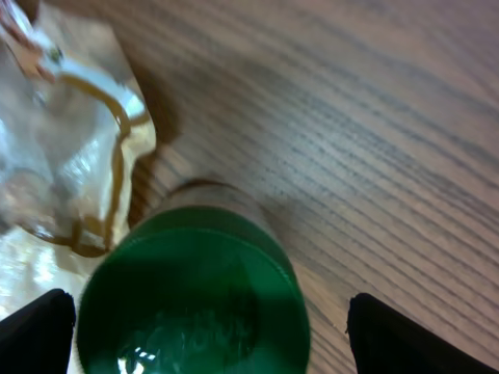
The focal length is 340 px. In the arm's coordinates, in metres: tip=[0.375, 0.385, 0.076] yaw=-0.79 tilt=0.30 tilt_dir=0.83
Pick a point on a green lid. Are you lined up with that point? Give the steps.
Green lid: at (192, 304)
Spot straight below the gripper: (217, 309)
Gap right in the image ≈ -0.006 m
Gap up in the image ≈ 0.005 m
Image right, in the arm's axes = (cos(yaw), sin(yaw)) = (cos(-0.79), sin(-0.79)) = (0.704, -0.710)
Image up, in the arm's axes = (-sin(yaw), cos(yaw)) = (0.710, 0.704)
Move = gap right × image right + gap up × image up = -0.006 × (0.704, -0.710) + 0.005 × (0.710, 0.704) = (-0.001, 0.008) m
Target = tip + move = (0.375, 0.385) + (-0.001, 0.008) = (0.374, 0.393) m
Length of the move = √((-0.001)² + 0.008²) = 0.008 m
Lined up (within 0.02 m)? 0.008 < 0.02, so yes
